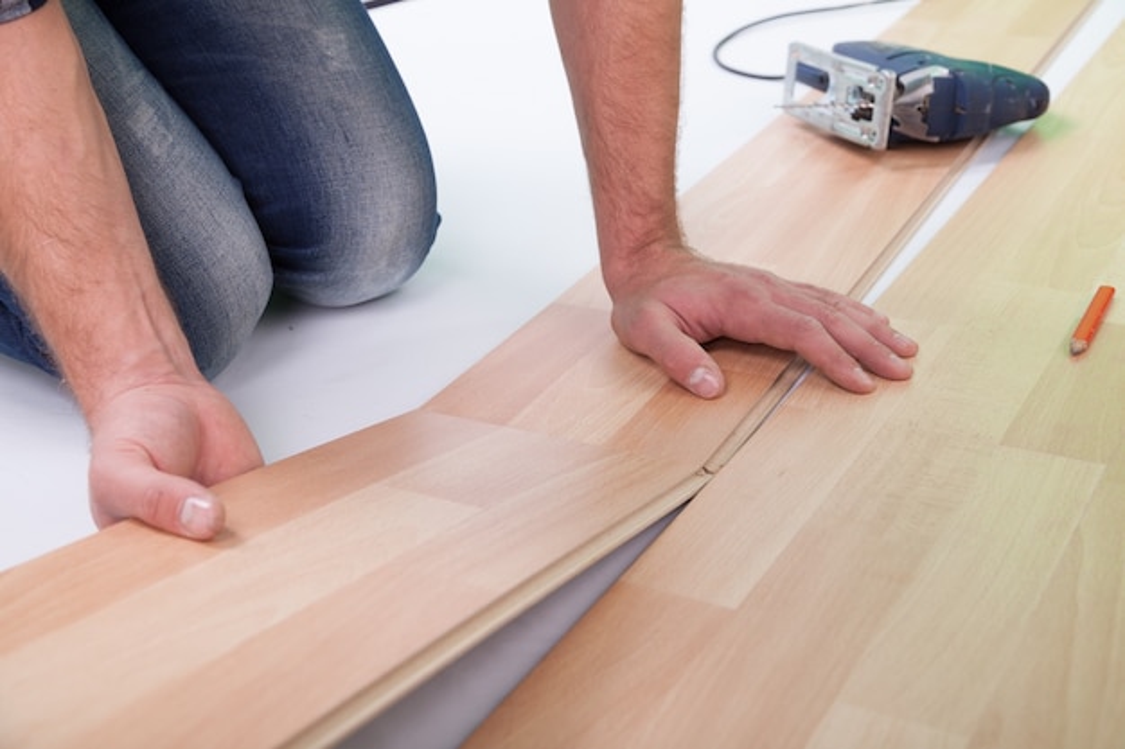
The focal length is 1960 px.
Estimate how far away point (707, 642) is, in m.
0.973
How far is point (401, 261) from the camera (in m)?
1.388
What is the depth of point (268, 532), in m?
1.026
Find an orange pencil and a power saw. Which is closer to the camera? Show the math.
Orange pencil: pixel (1091, 320), depth ≈ 120.9 cm
Power saw: pixel (904, 92), depth ≈ 152.4 cm
Depths: 120.9 < 152.4
Closer: orange pencil
